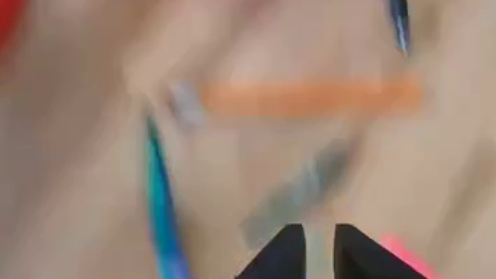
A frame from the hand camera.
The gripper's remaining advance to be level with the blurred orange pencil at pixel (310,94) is 20cm.
